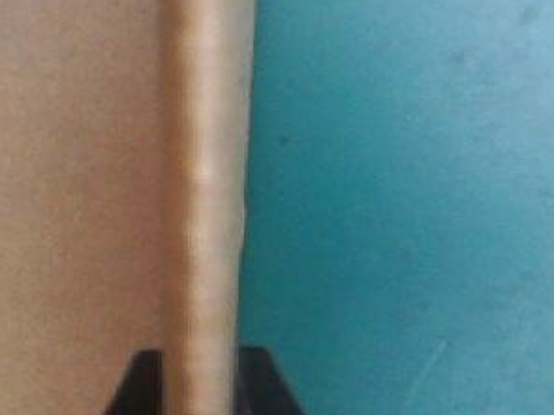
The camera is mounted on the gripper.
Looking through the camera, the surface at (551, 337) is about 7.0 in away.
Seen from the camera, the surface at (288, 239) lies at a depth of 7.0 in.
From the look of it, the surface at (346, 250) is 7.0 in from the camera.
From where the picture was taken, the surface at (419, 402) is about 7.2 in away.
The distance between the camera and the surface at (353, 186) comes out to 6.9 in.
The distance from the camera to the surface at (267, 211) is 7.0 in.
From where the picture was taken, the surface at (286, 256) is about 7.0 in away.
